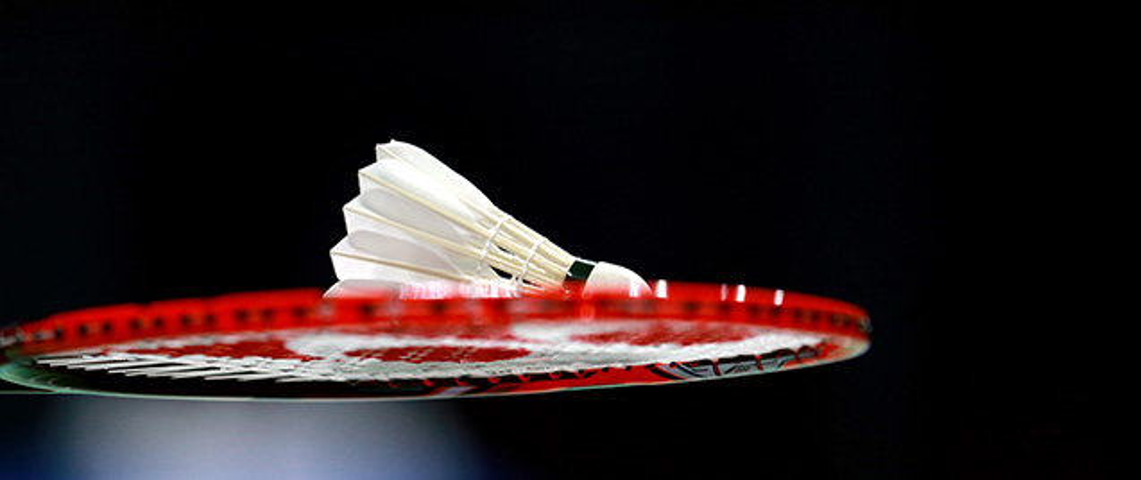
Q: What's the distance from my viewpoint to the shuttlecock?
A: About 48.8 cm
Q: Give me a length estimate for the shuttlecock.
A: About 8.4 cm
